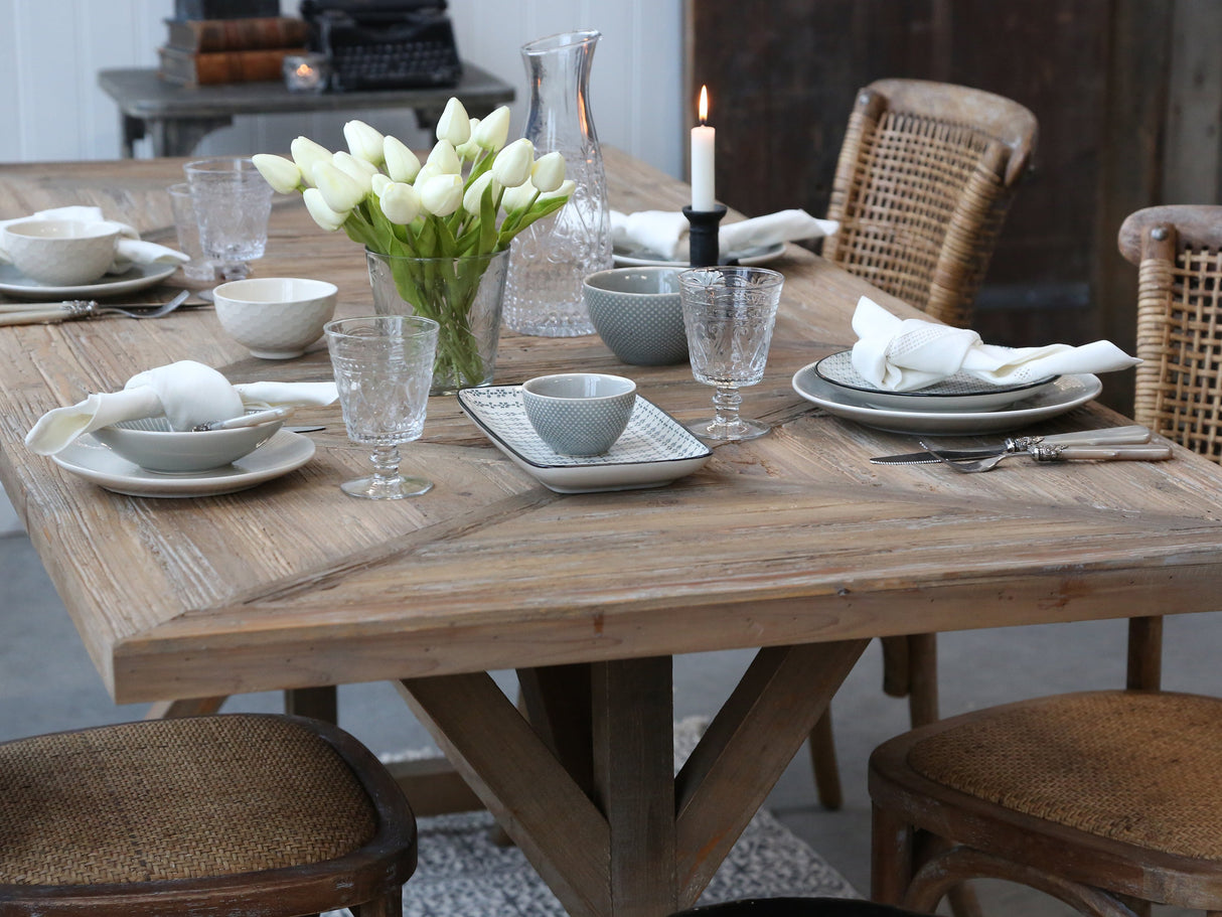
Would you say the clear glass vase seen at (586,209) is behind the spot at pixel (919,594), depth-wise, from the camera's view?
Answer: Yes
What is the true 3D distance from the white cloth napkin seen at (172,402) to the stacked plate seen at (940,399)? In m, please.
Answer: 0.64 m
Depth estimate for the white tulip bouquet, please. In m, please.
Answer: 2.10 m
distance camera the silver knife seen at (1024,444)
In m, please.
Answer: 2.00 m
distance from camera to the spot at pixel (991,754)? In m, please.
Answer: 2.14 m
